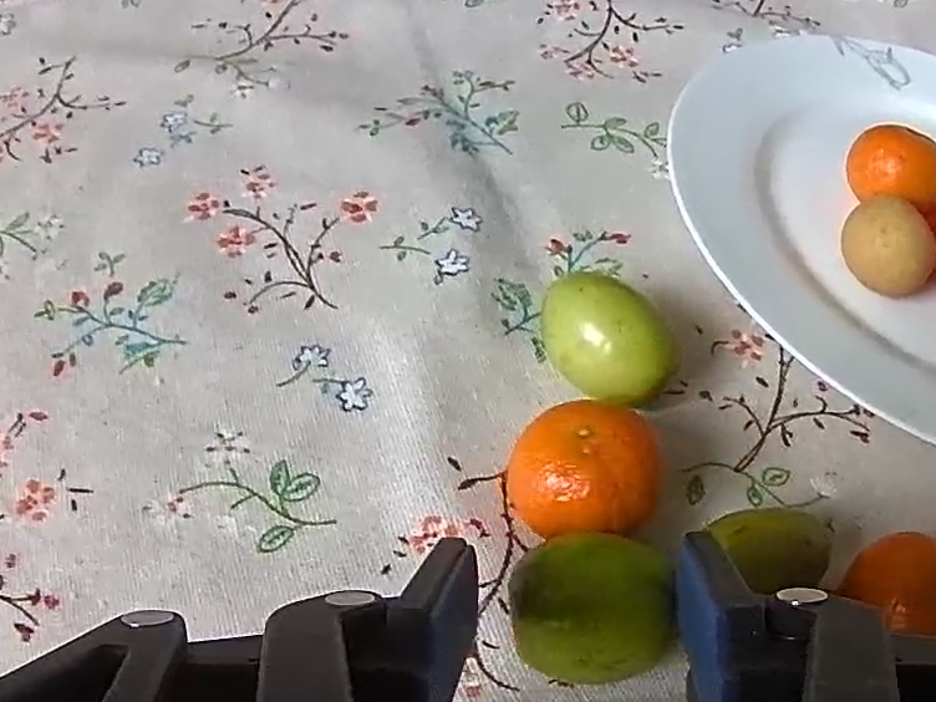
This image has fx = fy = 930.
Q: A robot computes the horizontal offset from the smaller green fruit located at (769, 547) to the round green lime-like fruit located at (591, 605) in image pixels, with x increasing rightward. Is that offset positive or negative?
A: negative
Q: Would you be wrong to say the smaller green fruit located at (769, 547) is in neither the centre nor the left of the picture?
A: no
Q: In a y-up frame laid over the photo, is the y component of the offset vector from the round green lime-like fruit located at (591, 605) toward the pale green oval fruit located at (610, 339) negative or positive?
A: positive
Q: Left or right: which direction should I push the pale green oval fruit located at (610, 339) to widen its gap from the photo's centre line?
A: right
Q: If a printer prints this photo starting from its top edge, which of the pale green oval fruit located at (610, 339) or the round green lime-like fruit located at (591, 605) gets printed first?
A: the pale green oval fruit
